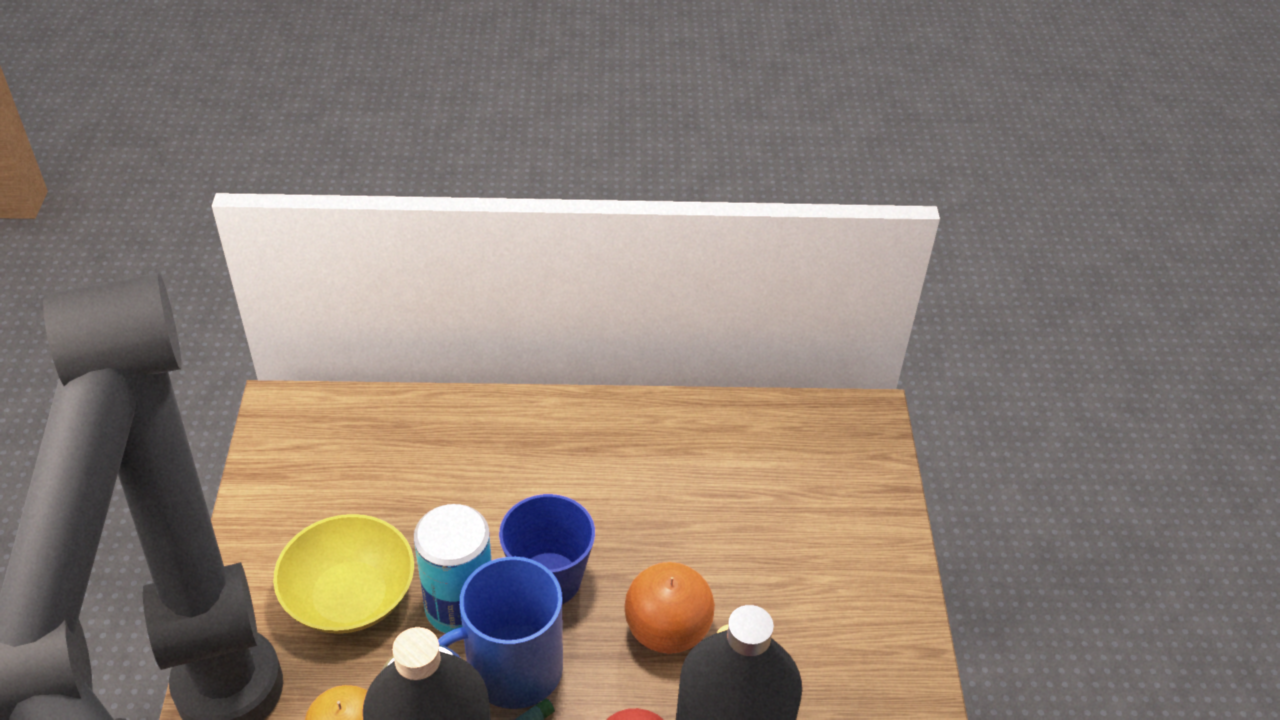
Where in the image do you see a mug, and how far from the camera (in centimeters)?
(512, 614), 123.6 centimeters

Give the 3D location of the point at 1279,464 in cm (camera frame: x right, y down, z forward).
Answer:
(124.5, 20.4, 260.7)

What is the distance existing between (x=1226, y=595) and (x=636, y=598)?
1.603 meters

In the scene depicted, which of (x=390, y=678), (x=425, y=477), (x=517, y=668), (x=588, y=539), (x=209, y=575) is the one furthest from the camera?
(x=425, y=477)

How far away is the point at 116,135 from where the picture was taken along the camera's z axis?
3.191 m

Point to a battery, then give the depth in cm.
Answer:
[538,711], 118.0 cm

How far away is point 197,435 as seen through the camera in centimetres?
257.3

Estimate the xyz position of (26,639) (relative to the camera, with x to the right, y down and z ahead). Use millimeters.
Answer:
(-427, 195, 932)

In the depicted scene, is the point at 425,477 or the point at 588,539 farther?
the point at 425,477

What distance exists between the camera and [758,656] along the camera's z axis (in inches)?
35.69

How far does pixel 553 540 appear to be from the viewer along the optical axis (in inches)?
51.01

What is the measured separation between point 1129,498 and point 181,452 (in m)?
2.000

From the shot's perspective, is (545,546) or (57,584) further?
(545,546)

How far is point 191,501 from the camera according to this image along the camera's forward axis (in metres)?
1.029

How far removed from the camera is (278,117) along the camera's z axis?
3.258 metres

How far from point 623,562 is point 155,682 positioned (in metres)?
1.245

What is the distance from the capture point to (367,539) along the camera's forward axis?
1.292 m

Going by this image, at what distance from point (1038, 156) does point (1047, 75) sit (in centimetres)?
35.2

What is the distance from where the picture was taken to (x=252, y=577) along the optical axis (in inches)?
50.46
